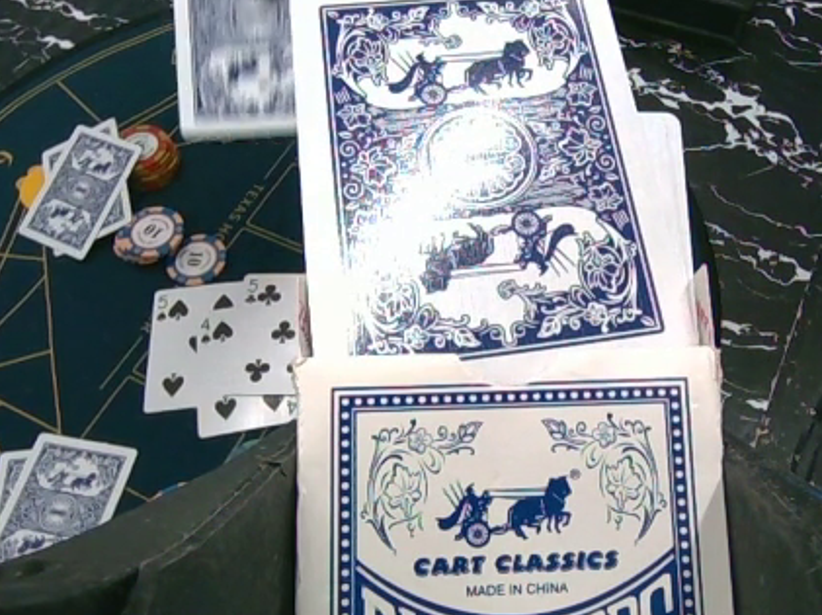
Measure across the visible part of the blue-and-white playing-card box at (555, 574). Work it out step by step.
Actual size ≈ 6.3 cm
Endpoints: (299, 574), (729, 574)
Size in pixels = 729 - 299 = 430 px
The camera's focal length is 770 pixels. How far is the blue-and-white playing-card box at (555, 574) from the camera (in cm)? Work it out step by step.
Depth = focal length * actual size / size in pixels = 770 * 6.3 / 430 = 11.3 cm
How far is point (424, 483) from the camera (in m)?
0.115
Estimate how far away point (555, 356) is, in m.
0.122
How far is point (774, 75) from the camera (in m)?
0.612
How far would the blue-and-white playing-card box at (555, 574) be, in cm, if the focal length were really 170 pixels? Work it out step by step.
Depth = focal length * actual size / size in pixels = 170 * 6.3 / 430 = 2.5 cm
